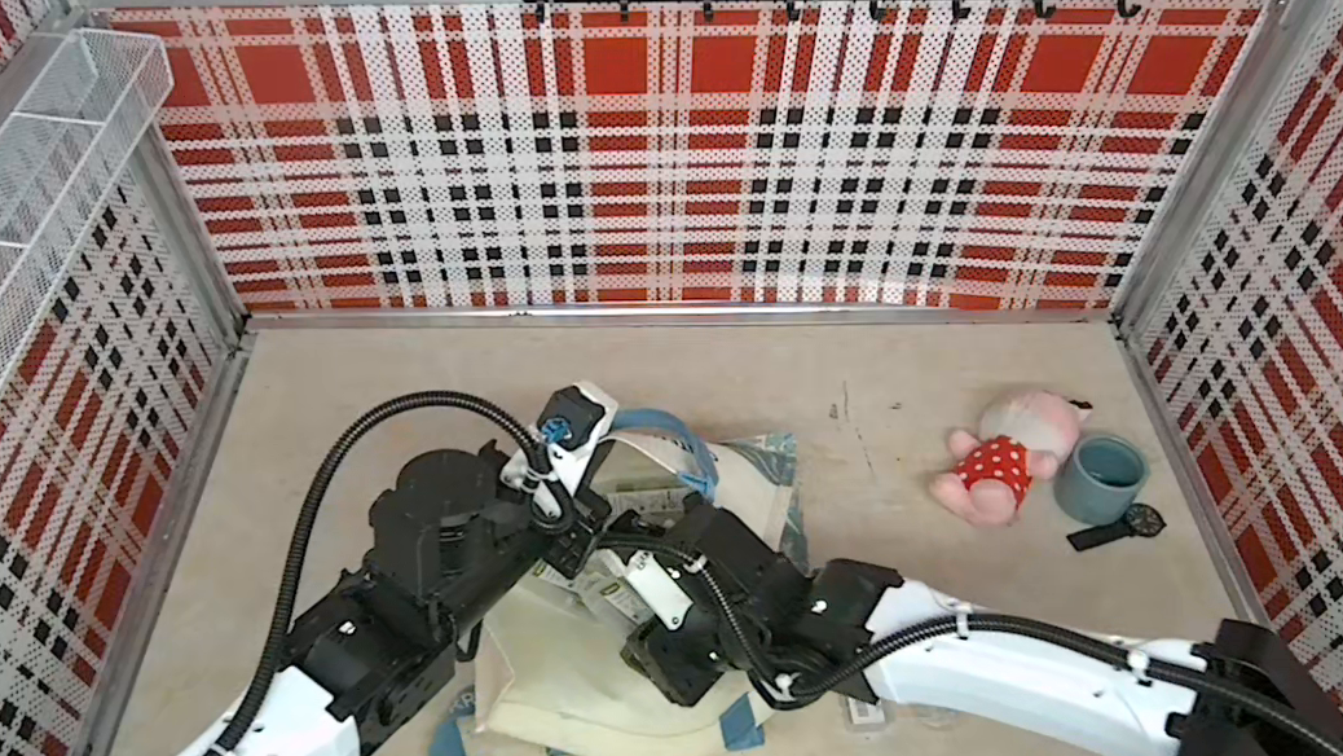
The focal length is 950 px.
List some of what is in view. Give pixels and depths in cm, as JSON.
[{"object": "small black tool", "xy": [1141, 518], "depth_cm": 103.2}, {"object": "pink plush toy", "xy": [1015, 445], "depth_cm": 101.8}, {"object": "teal ceramic cup", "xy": [1108, 473], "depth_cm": 103.3}, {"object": "white wire mesh basket", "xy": [84, 124], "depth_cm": 79.2}]
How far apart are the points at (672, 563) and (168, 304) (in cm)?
81.4
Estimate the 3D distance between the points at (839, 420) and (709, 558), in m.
0.548
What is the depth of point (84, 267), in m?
0.973
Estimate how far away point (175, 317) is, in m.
1.158
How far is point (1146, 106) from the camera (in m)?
1.049
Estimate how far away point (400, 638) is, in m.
0.556
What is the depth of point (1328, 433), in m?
0.922
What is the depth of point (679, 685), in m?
0.720
